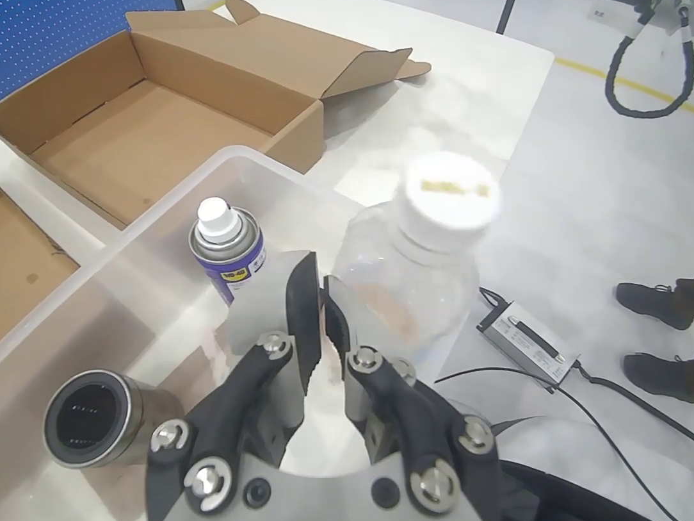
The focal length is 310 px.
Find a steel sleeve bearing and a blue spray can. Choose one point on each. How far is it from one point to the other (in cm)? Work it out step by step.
Steel sleeve bearing: pixel (96, 419), depth ≈ 17.4 cm
Blue spray can: pixel (228, 250), depth ≈ 17.2 cm
Gap across the image ≈ 12.7 cm
Depth gap = 17.4 - 17.2 = 0.2 cm
Straight-line distance = √(gap across the image² + depth gap²) = √(12.7² + 0.2²) = 12.7 cm
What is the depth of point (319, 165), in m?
0.35
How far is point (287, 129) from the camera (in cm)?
28.2
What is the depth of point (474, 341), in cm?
98.6
